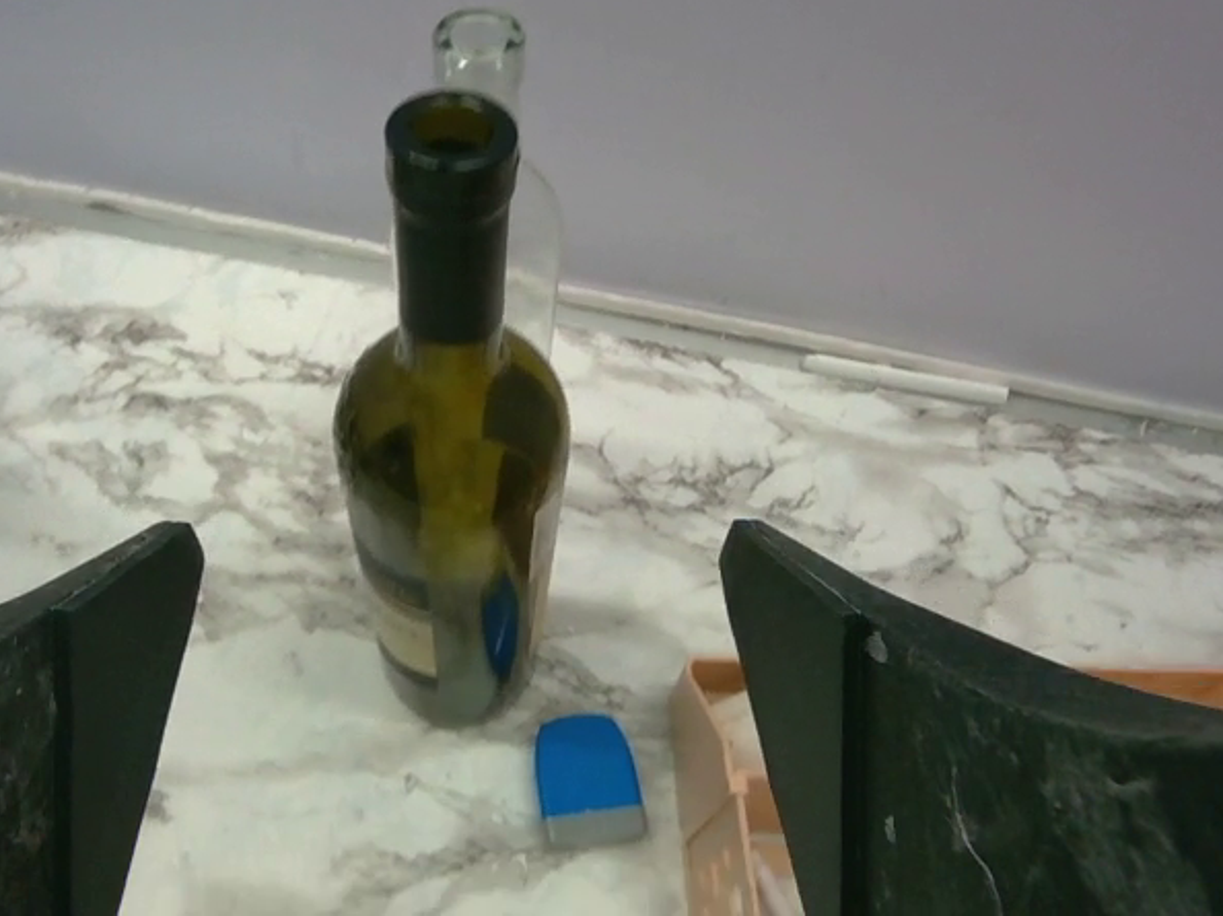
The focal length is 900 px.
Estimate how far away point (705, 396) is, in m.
0.525
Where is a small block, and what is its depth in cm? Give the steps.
Position in the image: (583, 760)
Edge pixels: (576, 715), (598, 845)
Apparent size = √((598 - 576)² + (845 - 715)²) = 132 px
Actual size ≈ 5.3 cm
Distance = focal length · actual size / apparent size = 900 · 5.3 / 132 = 36.1 cm
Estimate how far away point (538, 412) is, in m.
0.266
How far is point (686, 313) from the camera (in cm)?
56.2
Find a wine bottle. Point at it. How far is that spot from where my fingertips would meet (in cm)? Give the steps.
Where the fingertips would meet: at (463, 541), depth ≈ 14.9 cm
Wine bottle: at (449, 420), depth ≈ 25.3 cm
Ahead = object depth - fingertip depth = 25.3 - 14.9 = 10.4 cm
Right of the fingertips ≈ -0.7 cm
Down from the fingertips ≈ -2.1 cm
Distance = √(ahead² + right² + down²) = √(10.4² + (-0.7)² + (-2.1)²) = 10.6 cm
